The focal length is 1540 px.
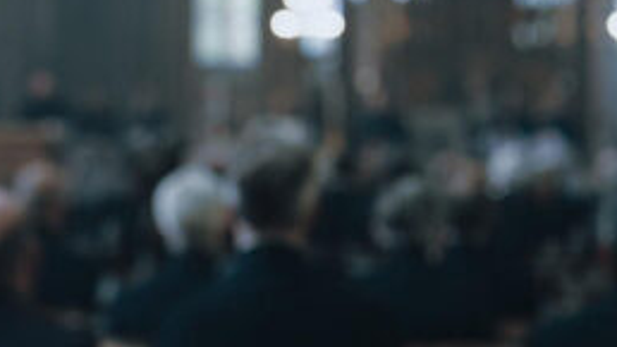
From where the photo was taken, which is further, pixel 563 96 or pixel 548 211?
pixel 563 96

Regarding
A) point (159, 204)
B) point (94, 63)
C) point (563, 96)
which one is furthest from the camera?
point (563, 96)

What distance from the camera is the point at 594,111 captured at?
2604 centimetres

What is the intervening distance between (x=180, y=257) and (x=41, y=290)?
1693mm

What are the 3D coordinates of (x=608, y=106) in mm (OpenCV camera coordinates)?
(5397, -1199, 27501)

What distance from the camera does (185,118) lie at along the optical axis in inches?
950

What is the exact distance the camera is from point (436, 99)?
26060 mm

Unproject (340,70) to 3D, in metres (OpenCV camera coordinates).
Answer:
(0.56, -1.77, 26.57)

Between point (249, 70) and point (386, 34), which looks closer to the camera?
point (386, 34)

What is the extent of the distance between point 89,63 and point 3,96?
2.05 m

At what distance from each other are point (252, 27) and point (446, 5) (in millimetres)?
6810

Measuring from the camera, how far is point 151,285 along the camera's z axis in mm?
6333

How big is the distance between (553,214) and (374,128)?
9.23m

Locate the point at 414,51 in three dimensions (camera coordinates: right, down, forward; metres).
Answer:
(1.81, -2.08, 26.22)

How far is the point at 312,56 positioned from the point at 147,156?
57.4 feet

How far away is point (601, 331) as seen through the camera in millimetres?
4289

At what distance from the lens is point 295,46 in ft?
89.7

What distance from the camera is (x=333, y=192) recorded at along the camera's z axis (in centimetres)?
1135

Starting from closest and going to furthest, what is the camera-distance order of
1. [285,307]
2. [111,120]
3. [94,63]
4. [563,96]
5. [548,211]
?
[285,307], [548,211], [111,120], [94,63], [563,96]

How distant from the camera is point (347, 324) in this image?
14.0ft

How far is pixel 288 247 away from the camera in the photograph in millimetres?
4459

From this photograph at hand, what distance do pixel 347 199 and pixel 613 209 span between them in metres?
6.90

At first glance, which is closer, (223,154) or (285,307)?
(285,307)
